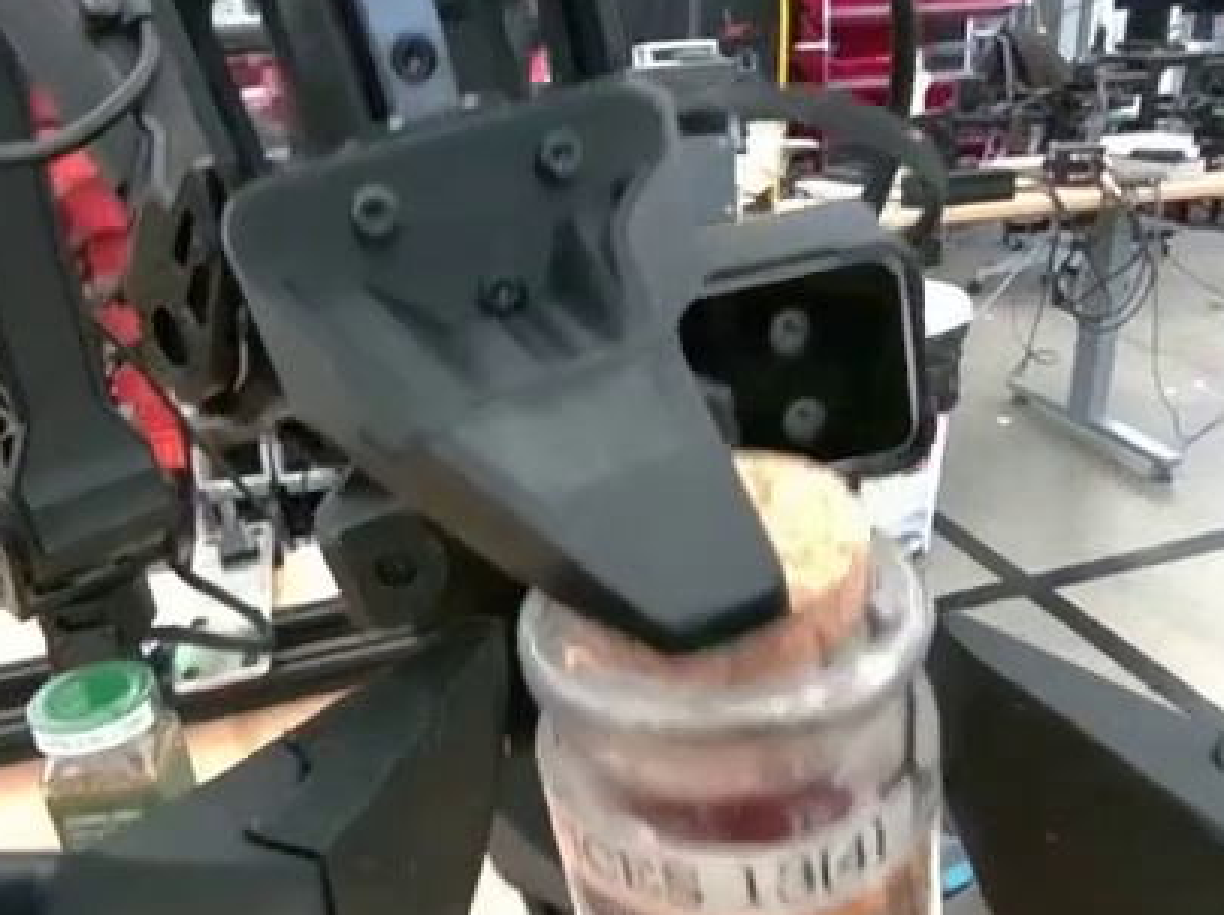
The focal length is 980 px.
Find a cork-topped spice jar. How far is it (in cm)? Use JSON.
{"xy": [741, 756], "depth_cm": 8.1}
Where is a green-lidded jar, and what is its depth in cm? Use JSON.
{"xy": [110, 738], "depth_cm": 35.9}
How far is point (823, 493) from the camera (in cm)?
9.3
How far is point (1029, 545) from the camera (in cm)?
235.5
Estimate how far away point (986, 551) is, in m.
2.34
